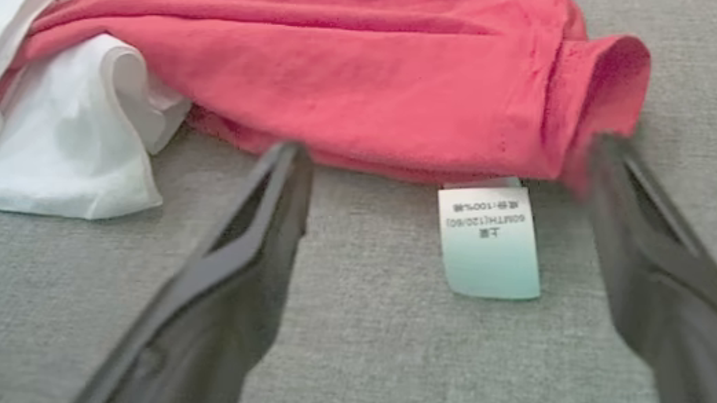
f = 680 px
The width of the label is 2.6 cm.
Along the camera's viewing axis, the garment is 24.6 cm out.
